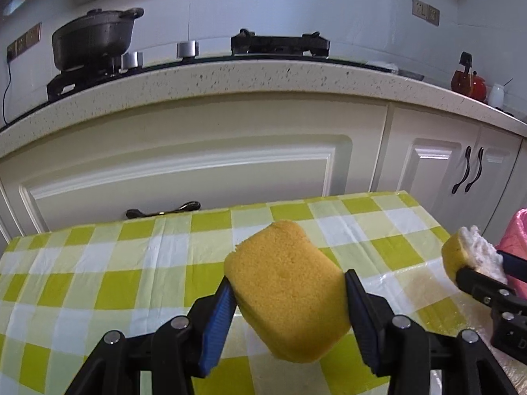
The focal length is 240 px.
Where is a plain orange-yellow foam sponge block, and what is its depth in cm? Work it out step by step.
Pixel: (291, 293)
Endpoints: (250, 324), (330, 259)
Span in the image = sqrt((330 - 250)**2 + (324 - 259)**2) = 103 px
Actual span ~ 5.0 cm
Distance from the camera = focal length * actual span / span in the image = 240 * 5.0 / 103 = 11.7 cm
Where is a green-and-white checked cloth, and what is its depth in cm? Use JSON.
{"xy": [175, 254], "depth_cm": 26.5}
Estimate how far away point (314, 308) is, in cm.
10.5
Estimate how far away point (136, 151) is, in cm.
28.2
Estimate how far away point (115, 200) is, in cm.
31.1
